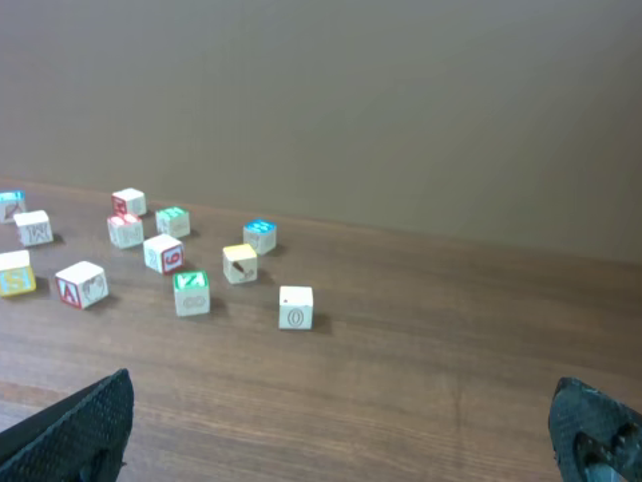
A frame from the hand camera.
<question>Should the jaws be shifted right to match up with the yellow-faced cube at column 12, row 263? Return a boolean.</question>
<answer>False</answer>
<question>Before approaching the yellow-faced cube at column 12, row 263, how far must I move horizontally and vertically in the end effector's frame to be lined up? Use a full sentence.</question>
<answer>In gripper coordinates, pointing the fingers straight at the yellow-faced cube at column 12, row 263 calls for a shift of 315 mm to the left and 119 mm down.</answer>
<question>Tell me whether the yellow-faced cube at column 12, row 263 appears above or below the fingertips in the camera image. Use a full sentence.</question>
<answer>The yellow-faced cube at column 12, row 263 appears above the fingertips in the camera image.</answer>
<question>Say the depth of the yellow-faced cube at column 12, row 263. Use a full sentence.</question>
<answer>The distance between the lens and the yellow-faced cube at column 12, row 263 is 408 mm.</answer>
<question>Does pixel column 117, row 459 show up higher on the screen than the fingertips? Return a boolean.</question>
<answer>False.</answer>
